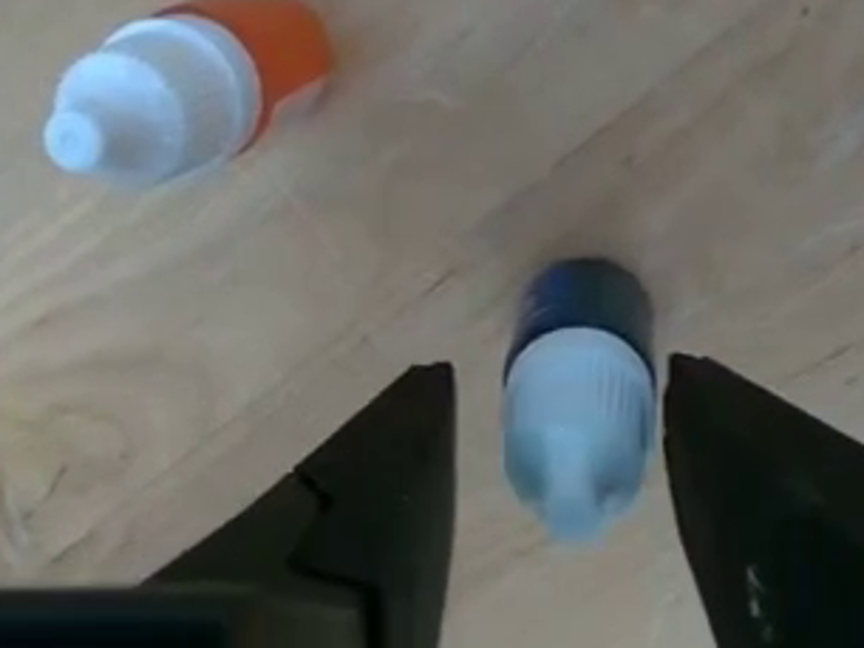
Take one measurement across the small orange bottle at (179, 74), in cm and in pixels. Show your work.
Real size ≈ 1.8 cm
Endpoints: (159, 12), (211, 167)
Size in pixels = √((211 − 159)² + (167 − 12)²) = 163 px
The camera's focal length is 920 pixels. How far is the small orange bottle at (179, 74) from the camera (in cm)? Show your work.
Depth = focal length × real size ÷ size in pixels = 920 × 1.8 ÷ 163 = 10.2 cm
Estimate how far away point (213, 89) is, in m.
0.098
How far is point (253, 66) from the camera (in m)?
0.106
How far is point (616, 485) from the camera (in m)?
0.094
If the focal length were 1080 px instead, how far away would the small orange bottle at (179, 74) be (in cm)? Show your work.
Depth = focal length × real size ÷ size in pixels = 1080 × 1.8 ÷ 163 = 11.9 cm
